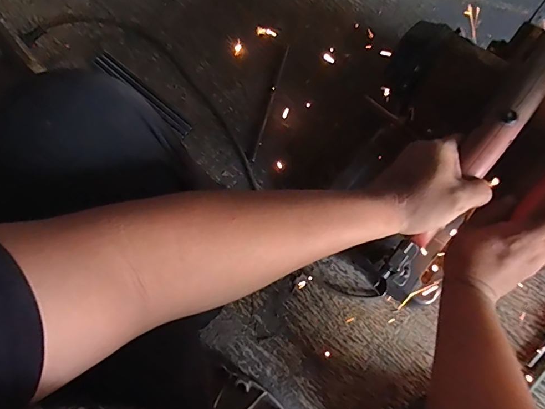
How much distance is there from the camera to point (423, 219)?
344mm

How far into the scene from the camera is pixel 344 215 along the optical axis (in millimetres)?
321

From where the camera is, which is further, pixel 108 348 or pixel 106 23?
pixel 106 23

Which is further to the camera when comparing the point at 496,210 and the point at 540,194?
the point at 496,210

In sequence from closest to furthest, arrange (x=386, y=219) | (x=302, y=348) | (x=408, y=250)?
1. (x=386, y=219)
2. (x=408, y=250)
3. (x=302, y=348)

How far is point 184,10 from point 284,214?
748 millimetres

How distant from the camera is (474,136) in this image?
0.36 m

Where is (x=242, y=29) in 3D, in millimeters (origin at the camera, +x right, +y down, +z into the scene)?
(-65, -379, 849)

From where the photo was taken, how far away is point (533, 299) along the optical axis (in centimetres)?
68.0

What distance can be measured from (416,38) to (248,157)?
1.247 feet

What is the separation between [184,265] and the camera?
25.8cm

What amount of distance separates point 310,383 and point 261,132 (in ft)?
1.56

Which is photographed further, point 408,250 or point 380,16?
point 380,16

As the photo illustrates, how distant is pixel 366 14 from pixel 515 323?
684 mm

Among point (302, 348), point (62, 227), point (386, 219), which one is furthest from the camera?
point (302, 348)

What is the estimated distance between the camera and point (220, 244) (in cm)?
27.3

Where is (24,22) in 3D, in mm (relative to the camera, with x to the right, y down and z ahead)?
(-536, -393, 855)

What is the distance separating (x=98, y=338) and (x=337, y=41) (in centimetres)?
78.0

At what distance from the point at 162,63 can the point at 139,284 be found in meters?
0.70

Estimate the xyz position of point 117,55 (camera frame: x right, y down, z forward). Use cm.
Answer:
(-32.9, -31.7, 83.7)

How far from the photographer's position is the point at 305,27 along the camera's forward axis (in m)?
0.84

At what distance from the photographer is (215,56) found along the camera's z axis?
0.84 meters

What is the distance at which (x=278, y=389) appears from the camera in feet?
2.17
